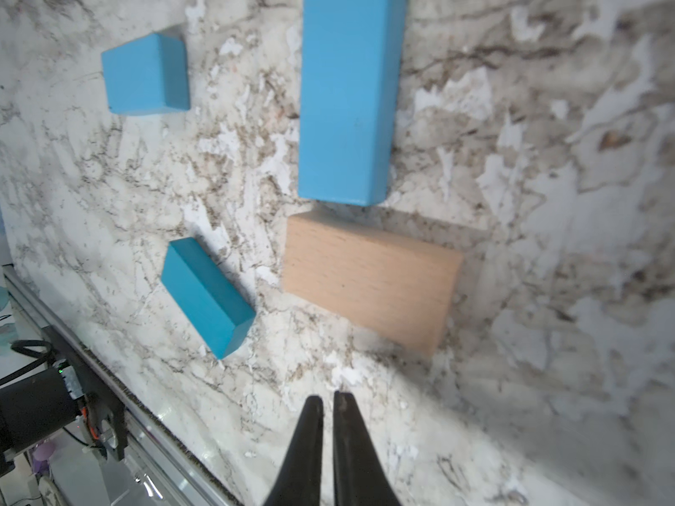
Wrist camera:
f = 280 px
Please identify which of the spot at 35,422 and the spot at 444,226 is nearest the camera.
spot at 444,226
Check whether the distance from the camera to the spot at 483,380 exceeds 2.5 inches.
yes
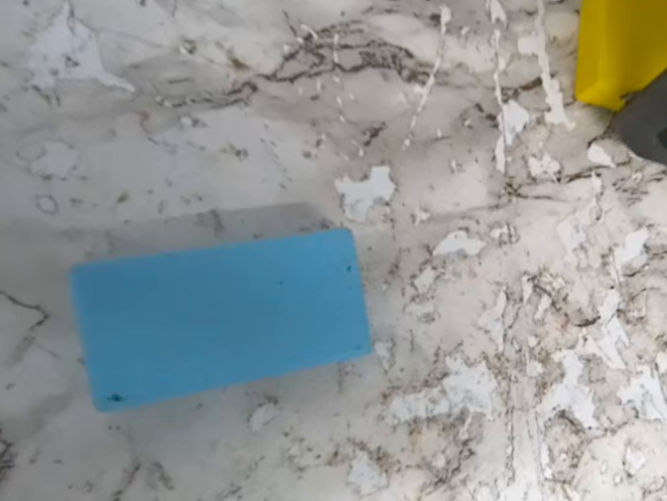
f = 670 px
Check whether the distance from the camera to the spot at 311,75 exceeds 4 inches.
yes
